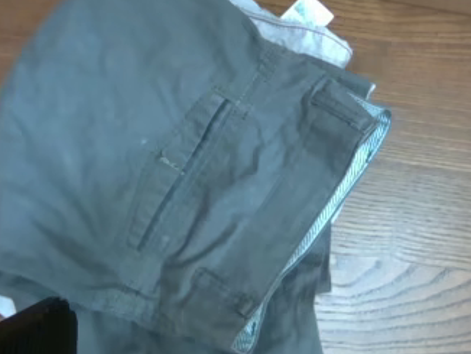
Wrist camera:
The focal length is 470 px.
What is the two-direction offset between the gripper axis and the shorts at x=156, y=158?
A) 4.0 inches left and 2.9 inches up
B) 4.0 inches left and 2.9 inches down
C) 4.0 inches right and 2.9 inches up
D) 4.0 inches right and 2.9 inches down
B
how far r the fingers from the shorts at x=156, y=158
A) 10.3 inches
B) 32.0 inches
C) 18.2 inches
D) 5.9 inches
A
